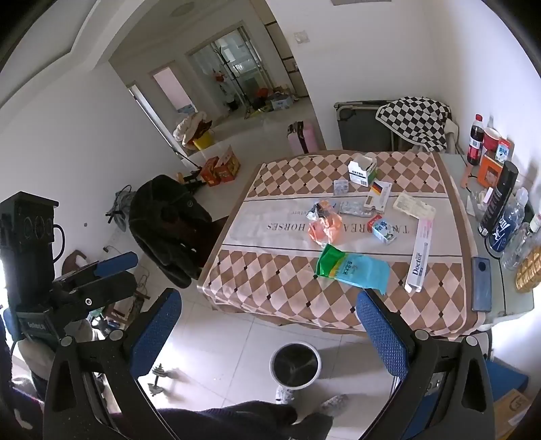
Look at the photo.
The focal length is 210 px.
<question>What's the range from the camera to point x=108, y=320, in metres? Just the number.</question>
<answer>1.42</answer>
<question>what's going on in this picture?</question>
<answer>a fisheye view from a gripper shows a room with white walls, a bed with a patterned cover and assorted small items on it, bottles along the right side and a bin on the tiled floor.</answer>
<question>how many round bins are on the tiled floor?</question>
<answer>just one</answer>
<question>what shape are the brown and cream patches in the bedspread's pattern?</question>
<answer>diamonds</answer>
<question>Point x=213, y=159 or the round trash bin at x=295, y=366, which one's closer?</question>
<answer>round trash bin at x=295, y=366</answer>
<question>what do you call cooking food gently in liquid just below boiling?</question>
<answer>simmering</answer>
